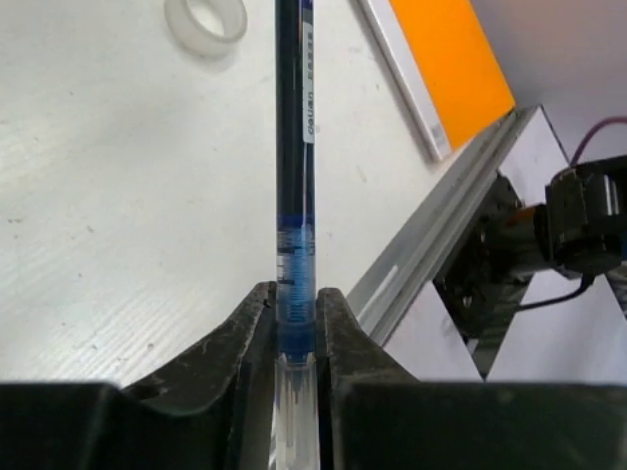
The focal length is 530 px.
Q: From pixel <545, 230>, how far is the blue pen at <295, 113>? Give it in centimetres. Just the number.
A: 39.1
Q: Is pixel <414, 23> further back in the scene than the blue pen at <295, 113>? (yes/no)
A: Yes
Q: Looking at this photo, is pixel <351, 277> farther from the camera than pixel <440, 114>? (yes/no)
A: No
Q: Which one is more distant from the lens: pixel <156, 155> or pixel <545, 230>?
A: pixel <545, 230>
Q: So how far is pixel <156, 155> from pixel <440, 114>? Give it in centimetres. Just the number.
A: 30.3
